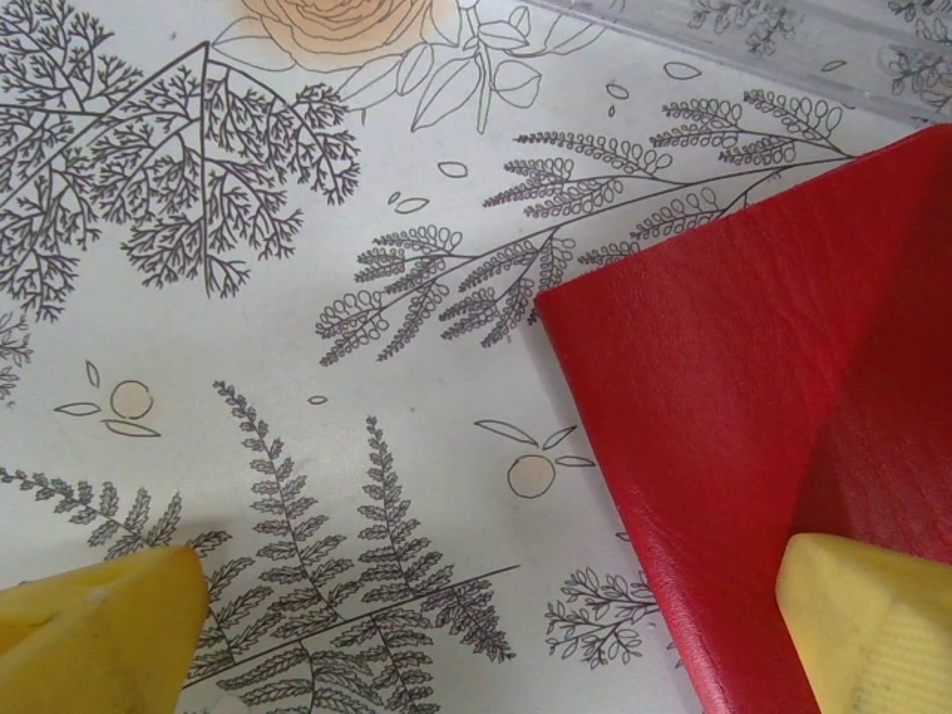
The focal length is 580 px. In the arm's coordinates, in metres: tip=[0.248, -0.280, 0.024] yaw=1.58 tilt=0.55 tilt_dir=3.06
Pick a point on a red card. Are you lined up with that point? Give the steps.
Red card: at (759, 363)
Spot straight below the gripper: (488, 554)
Offset right in the image ≈ 0.043 m
Offset up in the image ≈ 0.033 m
Image right, in the arm's axes = (cos(yaw), sin(yaw)) = (cos(1.58), sin(1.58)) = (-0.009, 1.000)
Image up, in the arm's axes = (-sin(yaw), cos(yaw)) = (-1.000, -0.009)
Move = offset right × image right + offset up × image up = 0.043 × (-0.009, 1.000) + 0.033 × (-1.000, -0.009) = (-0.033, 0.043) m
Target = tip + move = (0.248, -0.280) + (-0.033, 0.043) = (0.215, -0.237) m
Length of the move = √((-0.033)² + 0.043²) = 0.054 m
Lined up (within 0.02 m)? 0.054 ≥ 0.02, so no
